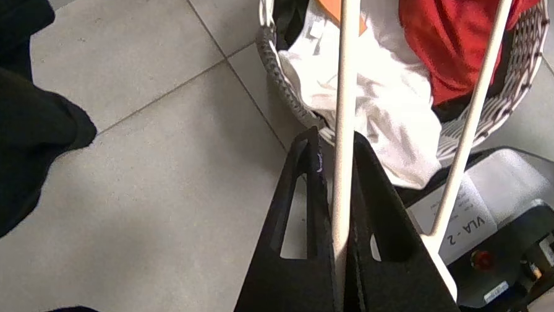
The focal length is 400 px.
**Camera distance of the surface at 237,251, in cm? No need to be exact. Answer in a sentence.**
The surface at 237,251 lies at roughly 77 centimeters from the camera.

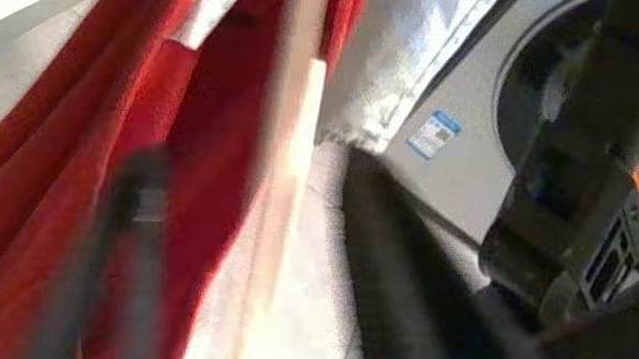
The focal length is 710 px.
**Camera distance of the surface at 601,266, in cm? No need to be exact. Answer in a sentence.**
The surface at 601,266 lies at roughly 52 centimeters from the camera.

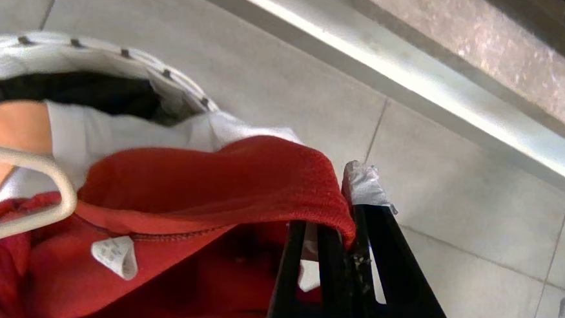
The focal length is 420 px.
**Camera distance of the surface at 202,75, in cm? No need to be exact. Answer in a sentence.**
The surface at 202,75 lies at roughly 76 centimeters from the camera.

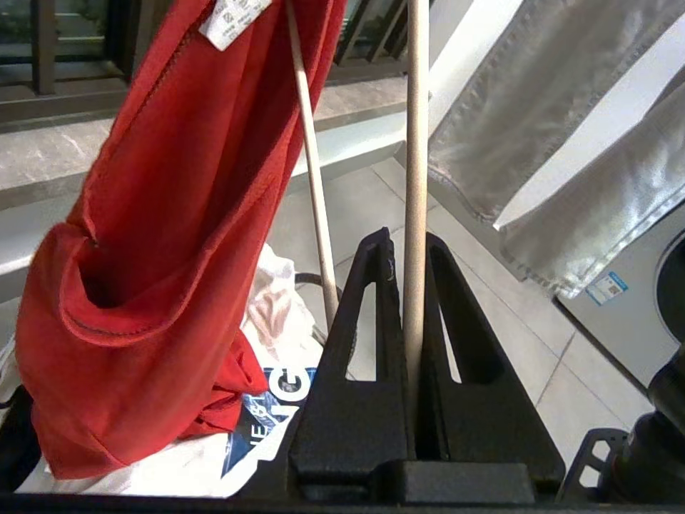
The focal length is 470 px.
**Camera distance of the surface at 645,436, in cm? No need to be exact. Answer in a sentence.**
The surface at 645,436 lies at roughly 44 centimeters from the camera.

